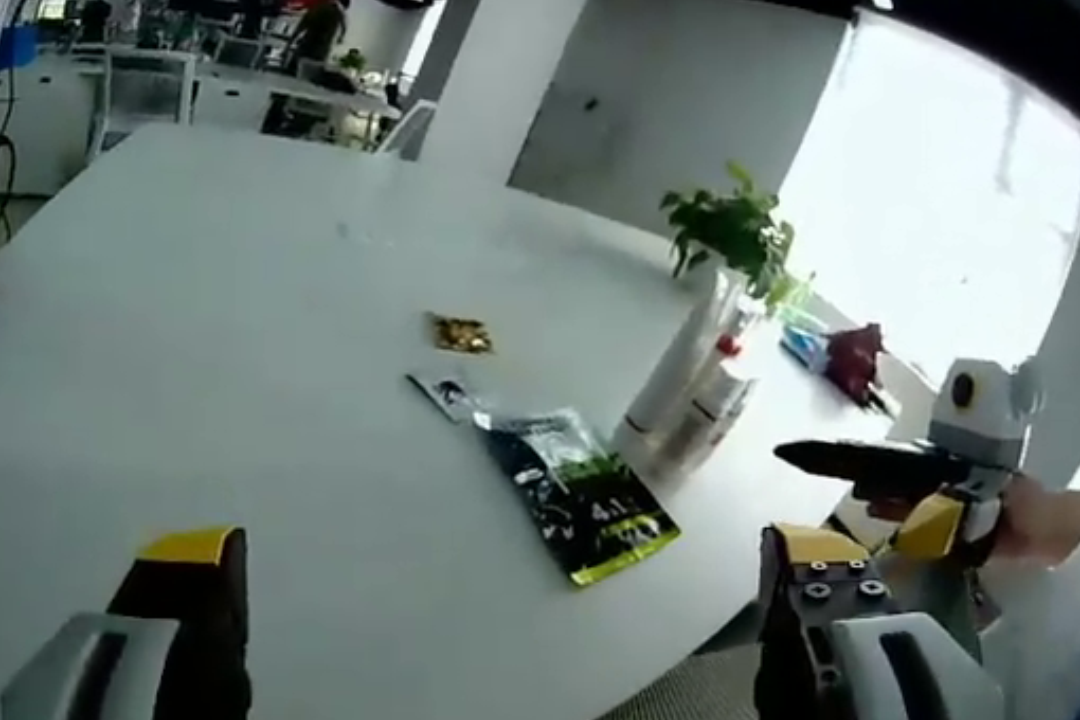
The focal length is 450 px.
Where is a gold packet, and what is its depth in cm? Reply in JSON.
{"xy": [458, 333], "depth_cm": 46.5}
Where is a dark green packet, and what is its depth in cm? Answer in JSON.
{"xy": [583, 496], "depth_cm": 31.8}
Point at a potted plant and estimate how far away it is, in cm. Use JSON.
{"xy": [733, 225], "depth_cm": 96.1}
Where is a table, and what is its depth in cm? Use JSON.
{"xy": [198, 352], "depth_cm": 28.8}
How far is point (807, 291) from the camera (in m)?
1.42
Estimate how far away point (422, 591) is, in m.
0.21
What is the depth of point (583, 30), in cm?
336.0
